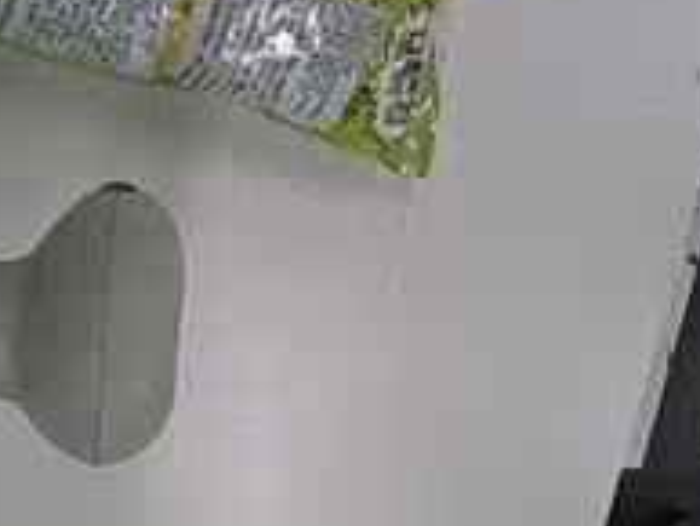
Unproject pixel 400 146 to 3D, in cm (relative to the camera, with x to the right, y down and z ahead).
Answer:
(1.9, -4.7, 33.5)

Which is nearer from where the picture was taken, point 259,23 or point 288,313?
point 259,23

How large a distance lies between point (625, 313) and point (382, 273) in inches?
7.54

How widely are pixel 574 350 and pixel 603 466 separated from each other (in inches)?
3.62

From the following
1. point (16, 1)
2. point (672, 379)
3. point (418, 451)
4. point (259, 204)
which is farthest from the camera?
point (672, 379)

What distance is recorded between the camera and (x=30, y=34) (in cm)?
22.9

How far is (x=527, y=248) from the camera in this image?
1.416 ft

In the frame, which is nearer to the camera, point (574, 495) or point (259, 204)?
point (259, 204)

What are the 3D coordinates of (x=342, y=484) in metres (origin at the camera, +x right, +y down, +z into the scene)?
(-0.004, 0.108, 0.383)

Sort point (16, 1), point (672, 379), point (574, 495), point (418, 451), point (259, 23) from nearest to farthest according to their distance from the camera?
point (16, 1)
point (259, 23)
point (418, 451)
point (574, 495)
point (672, 379)

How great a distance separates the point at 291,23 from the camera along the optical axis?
270 millimetres

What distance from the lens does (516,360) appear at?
0.444 metres

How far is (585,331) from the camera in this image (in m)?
0.476

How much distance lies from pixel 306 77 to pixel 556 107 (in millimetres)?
183

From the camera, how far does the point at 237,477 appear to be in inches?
13.52

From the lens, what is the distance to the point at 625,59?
0.450 metres

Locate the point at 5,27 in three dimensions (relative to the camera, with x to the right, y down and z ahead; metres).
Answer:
(-0.102, -0.071, 0.225)

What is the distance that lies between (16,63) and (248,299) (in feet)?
0.431

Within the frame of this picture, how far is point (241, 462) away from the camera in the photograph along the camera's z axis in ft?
1.126

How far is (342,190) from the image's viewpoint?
35.1cm

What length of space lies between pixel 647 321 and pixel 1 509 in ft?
1.283

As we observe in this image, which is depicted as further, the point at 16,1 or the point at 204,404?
the point at 204,404

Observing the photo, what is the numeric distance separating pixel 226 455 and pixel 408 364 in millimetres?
105
